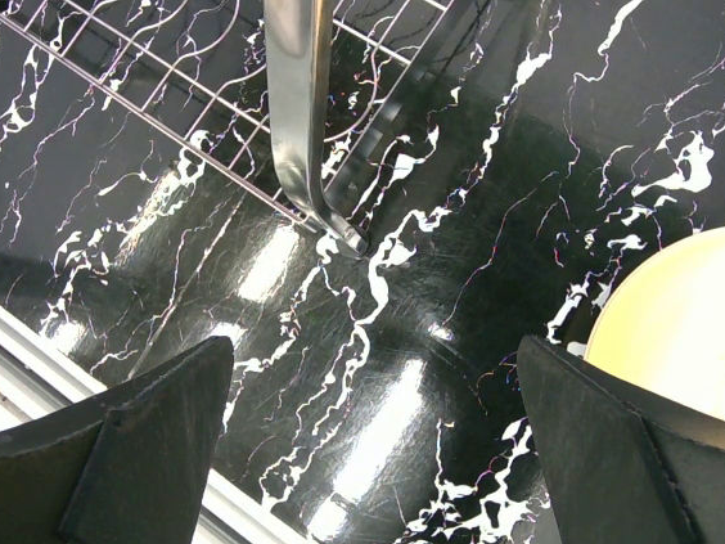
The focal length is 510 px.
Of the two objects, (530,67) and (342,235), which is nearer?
(342,235)

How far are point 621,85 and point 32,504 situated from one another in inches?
14.88

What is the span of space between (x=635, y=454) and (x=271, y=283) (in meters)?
0.306

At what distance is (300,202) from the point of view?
226 mm

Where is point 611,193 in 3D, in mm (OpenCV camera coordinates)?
(164, -52, 327)

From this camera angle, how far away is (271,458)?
13.84 inches

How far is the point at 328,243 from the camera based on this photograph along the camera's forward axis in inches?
14.14

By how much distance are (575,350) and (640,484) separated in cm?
26.1

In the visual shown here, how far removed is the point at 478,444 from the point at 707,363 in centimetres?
14.8

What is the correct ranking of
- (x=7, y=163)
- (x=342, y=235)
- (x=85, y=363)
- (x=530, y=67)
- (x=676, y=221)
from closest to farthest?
(x=342, y=235)
(x=676, y=221)
(x=530, y=67)
(x=85, y=363)
(x=7, y=163)

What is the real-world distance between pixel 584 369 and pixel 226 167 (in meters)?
0.324

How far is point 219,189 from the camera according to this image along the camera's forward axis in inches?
14.93

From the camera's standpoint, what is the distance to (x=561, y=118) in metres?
0.338

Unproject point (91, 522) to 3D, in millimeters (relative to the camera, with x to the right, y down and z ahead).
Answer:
(-42, 39, 77)

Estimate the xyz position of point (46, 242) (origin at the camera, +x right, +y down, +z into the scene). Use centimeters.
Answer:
(-24.9, -2.3, 40.2)

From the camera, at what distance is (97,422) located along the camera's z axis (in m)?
0.084

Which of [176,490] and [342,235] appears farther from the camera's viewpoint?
[342,235]

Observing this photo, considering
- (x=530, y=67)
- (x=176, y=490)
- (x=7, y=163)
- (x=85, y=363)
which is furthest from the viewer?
(x=7, y=163)

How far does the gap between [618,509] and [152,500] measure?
8.7cm

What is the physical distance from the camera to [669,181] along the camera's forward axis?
12.64 inches

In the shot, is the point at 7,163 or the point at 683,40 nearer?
the point at 683,40

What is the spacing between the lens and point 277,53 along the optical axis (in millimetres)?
158

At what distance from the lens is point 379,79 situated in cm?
36.5
